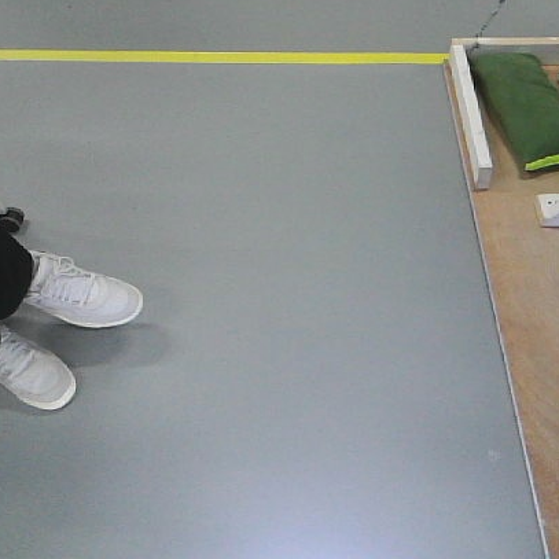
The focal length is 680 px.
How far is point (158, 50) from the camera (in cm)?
210.7
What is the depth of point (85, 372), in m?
1.434
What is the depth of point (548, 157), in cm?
173.3
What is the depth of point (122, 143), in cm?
188.0
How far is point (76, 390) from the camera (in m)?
1.385
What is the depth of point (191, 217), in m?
1.692
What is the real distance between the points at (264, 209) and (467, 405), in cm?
69.4
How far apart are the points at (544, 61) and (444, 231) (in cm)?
73.1
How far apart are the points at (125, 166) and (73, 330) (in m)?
0.509
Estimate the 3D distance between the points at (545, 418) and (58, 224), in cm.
123.3
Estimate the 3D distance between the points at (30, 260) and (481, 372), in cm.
92.8
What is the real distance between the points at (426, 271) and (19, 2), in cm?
181.4
